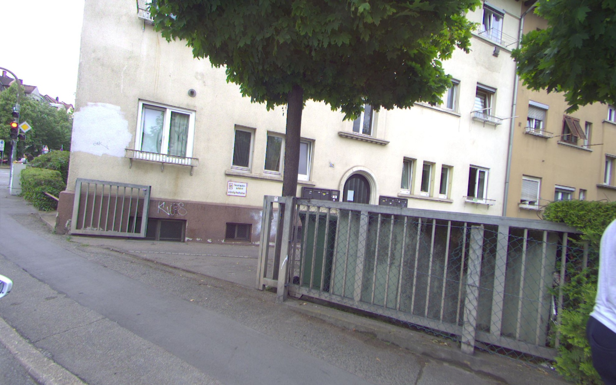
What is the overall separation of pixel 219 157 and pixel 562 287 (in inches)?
274

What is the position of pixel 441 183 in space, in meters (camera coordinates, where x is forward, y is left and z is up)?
(10.97, -4.57, 0.58)

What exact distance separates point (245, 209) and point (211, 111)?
2442mm

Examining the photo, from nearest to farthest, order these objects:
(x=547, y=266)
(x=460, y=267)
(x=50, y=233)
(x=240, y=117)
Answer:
1. (x=547, y=266)
2. (x=460, y=267)
3. (x=50, y=233)
4. (x=240, y=117)

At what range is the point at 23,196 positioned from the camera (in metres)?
10.6

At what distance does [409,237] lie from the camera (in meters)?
3.29

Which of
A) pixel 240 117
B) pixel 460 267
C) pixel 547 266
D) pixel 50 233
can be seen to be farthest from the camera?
pixel 240 117

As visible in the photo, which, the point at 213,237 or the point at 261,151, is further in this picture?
the point at 261,151

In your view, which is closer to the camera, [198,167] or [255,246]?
[198,167]

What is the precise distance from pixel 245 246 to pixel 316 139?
11.3ft

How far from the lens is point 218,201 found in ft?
25.7

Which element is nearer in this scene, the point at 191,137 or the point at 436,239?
the point at 436,239

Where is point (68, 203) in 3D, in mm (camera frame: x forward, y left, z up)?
(6457, 4909, -49)

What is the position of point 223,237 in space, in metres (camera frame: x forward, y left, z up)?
(7.82, 2.12, -0.86)

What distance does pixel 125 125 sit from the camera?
22.7ft

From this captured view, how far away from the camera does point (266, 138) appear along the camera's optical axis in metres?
8.34

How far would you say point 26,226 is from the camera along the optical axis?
263 inches

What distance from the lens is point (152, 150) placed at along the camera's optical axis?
7286 millimetres

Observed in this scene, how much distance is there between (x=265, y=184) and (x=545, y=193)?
1216cm

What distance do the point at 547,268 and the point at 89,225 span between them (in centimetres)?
771

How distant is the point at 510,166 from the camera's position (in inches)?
486

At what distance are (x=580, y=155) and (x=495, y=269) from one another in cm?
1546

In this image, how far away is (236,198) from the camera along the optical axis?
8025mm
